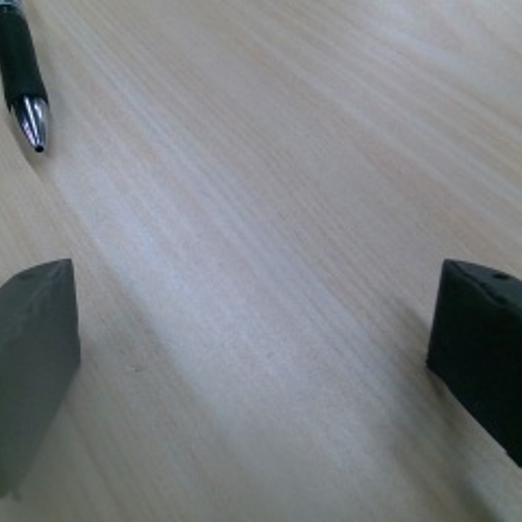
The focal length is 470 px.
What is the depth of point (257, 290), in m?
0.111
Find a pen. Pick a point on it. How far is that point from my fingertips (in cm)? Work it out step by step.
Where the fingertips would meet: pixel (249, 288), depth ~ 11.2 cm
Pen: pixel (22, 83), depth ~ 13.4 cm
Ahead = object depth - fingertip depth = 13.4 - 11.2 = 2.2 cm
Right of the fingertips ~ -6.3 cm
Down from the fingertips ~ -5.7 cm
Distance = sqrt(ahead**2 + right**2 + down**2) = sqrt(2.2**2 + (-6.3)**2 + (-5.7)**2) = 8.8 cm
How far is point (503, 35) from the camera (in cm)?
15.6
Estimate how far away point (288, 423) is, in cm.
9.6
